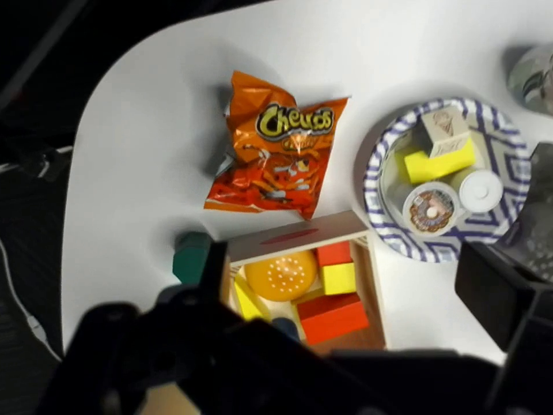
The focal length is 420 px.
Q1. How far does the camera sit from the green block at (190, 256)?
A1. 0.380 m

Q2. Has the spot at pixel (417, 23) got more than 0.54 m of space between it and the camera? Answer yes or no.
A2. no

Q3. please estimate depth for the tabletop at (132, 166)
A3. 0.388 m

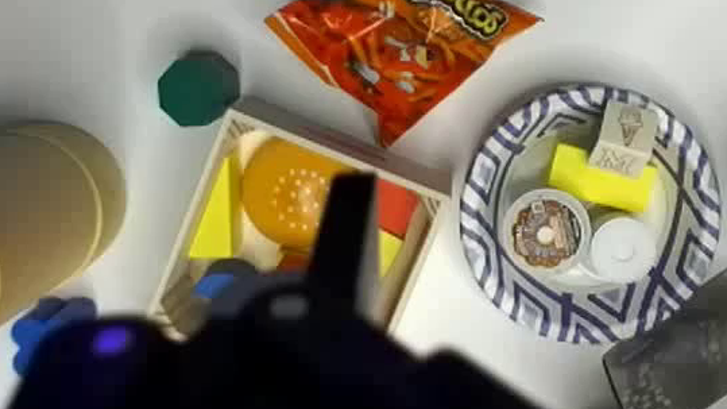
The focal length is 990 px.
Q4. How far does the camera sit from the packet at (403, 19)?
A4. 0.557 m

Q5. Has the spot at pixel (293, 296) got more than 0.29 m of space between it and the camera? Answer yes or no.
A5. no

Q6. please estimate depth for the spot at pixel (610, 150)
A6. 0.550 m

